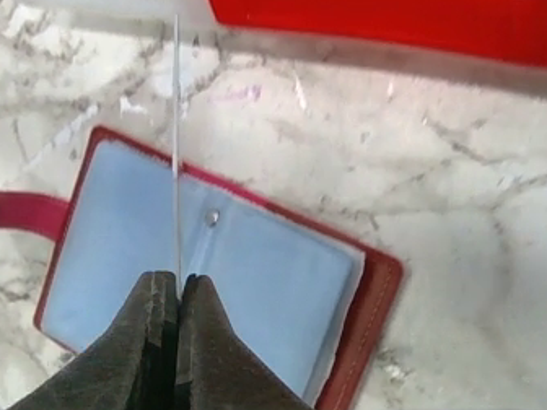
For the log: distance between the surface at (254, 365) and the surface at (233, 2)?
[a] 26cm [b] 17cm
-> [b]
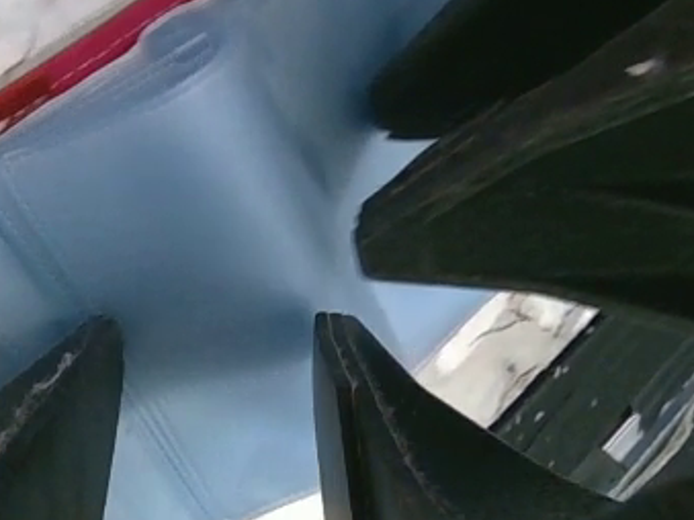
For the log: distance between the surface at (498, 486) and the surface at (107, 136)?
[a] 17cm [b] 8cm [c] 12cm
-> [b]
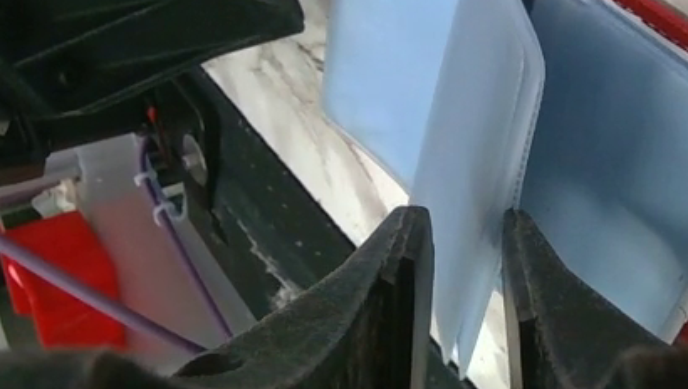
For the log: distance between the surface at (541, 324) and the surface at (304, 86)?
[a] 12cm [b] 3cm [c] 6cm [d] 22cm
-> [d]
